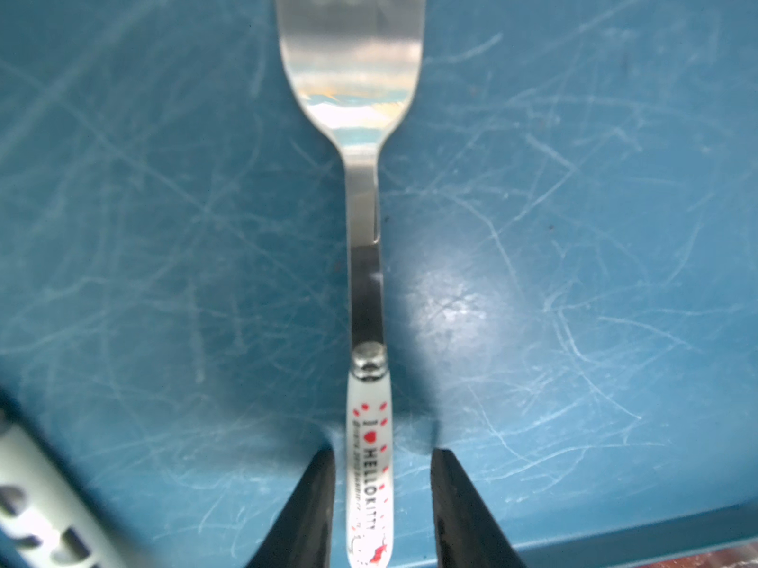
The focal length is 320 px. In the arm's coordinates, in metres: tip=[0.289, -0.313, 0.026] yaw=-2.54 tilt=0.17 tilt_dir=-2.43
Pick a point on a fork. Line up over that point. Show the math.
Fork: pixel (349, 42)
Where the gripper would land: (382, 461)
Gap right in the image ≈ -0.005 m
Gap up in the image ≈ 0.098 m
Image right, in the arm's axes = (cos(yaw), sin(yaw)) = (cos(-2.54), sin(-2.54)) = (-0.824, -0.566)
Image up, in the arm's axes = (-sin(yaw), cos(yaw)) = (0.566, -0.824)
Move = gap right · image right + gap up · image up = -0.005 · (-0.824, -0.566) + 0.098 · (0.566, -0.824) = (0.060, -0.078) m
Goal = tip + move = (0.289, -0.313) + (0.060, -0.078) = (0.349, -0.391) m
Length of the move = √(0.060² + (-0.078)²) = 0.098 m
Already lined up (within 0.02 m)? 0.098 ≥ 0.02, so no
